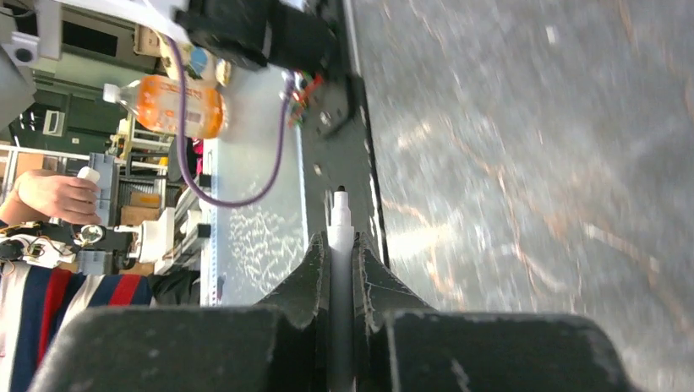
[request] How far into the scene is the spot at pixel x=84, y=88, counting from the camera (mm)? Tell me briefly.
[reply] The range from the camera to the spot at pixel x=84, y=88 is 3661mm.
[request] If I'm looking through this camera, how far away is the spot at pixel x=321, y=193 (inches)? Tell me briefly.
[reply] The range from the camera to the spot at pixel x=321, y=193 is 15.1in.
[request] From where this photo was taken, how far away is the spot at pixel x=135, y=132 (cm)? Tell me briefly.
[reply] The camera sees the spot at pixel x=135, y=132 at a depth of 398.3cm.
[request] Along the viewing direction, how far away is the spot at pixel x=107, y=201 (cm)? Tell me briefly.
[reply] The depth of the spot at pixel x=107, y=201 is 299.6cm.
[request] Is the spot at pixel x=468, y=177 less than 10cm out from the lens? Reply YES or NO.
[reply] NO
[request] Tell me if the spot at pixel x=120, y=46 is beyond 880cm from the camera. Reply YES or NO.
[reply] NO
